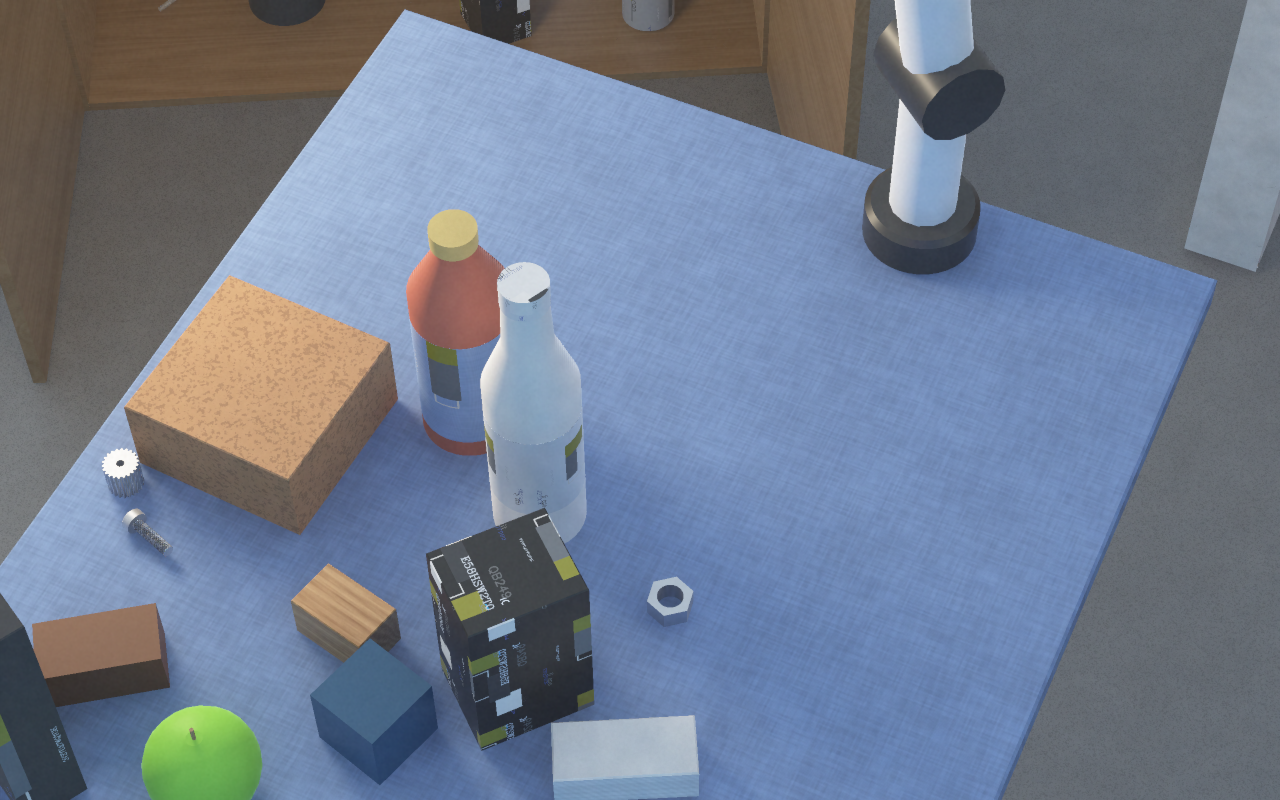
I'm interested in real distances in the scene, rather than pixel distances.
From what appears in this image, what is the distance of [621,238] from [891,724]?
0.42 meters

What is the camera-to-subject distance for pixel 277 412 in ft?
5.22

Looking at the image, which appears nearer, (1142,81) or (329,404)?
(329,404)

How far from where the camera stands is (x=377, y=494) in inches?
64.17

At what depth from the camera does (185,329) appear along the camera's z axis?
1712mm

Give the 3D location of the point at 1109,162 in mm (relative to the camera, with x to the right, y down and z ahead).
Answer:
(539, -273, 2909)

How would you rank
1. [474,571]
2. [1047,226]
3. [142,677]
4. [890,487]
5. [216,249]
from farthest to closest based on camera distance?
1. [216,249]
2. [1047,226]
3. [890,487]
4. [142,677]
5. [474,571]

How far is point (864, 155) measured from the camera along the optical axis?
2.92m

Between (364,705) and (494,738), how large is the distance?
84mm

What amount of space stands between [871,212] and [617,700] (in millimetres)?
400

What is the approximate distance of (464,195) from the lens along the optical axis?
1.78 m

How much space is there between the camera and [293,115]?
2.96m

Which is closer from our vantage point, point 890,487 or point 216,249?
point 890,487

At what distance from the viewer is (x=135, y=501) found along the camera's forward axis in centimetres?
162.8

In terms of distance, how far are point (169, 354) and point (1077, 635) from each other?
1204 mm

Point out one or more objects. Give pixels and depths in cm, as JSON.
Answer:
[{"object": "nut", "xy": [670, 590], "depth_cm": 157.6}, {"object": "block", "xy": [102, 654], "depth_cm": 152.0}]

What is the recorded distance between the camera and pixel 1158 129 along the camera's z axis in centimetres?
293.9

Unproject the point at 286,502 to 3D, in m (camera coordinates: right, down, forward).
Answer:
(-0.221, 0.064, 1.586)
